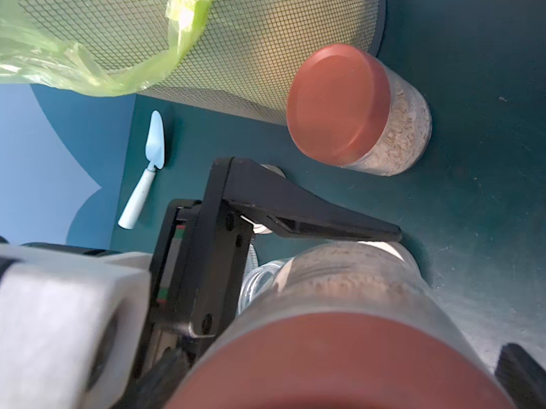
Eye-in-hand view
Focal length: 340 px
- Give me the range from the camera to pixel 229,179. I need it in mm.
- 142 mm
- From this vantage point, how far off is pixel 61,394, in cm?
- 7.4 cm
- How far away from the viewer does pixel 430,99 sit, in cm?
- 28.8 cm
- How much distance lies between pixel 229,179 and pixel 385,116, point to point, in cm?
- 13.4 cm
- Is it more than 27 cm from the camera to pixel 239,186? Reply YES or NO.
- NO
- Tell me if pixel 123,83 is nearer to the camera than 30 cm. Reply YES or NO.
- YES
